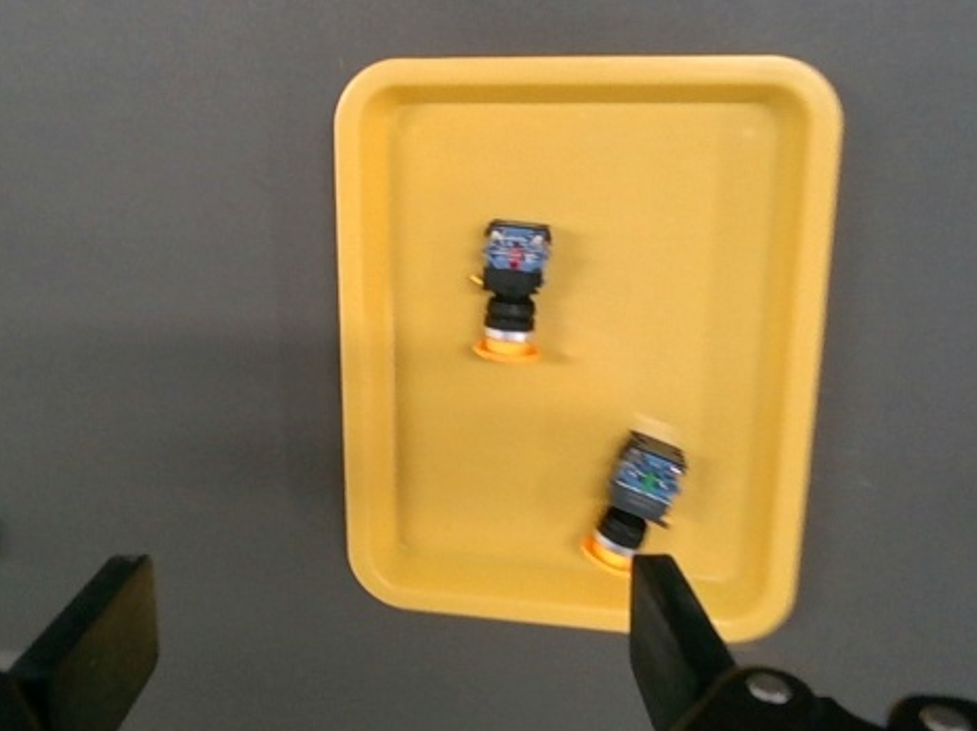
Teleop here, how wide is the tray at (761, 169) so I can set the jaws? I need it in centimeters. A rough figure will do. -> About 27 centimeters.
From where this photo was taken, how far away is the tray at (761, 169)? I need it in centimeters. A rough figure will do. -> Maybe 44 centimeters.
